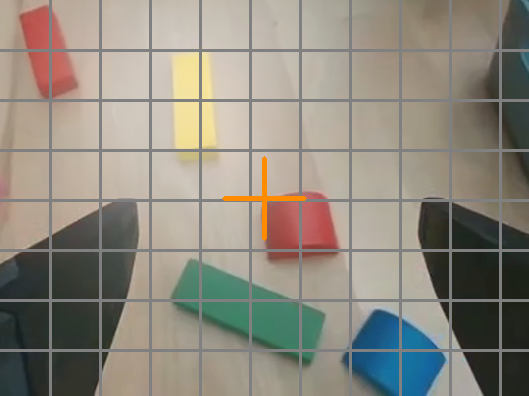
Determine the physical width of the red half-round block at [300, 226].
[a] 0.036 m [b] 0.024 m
a
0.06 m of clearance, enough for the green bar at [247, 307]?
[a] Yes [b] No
a
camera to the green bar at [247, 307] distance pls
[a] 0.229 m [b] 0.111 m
a
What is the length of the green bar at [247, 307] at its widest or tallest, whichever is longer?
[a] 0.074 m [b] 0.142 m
a
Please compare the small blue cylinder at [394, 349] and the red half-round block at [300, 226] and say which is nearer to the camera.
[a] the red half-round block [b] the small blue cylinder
b
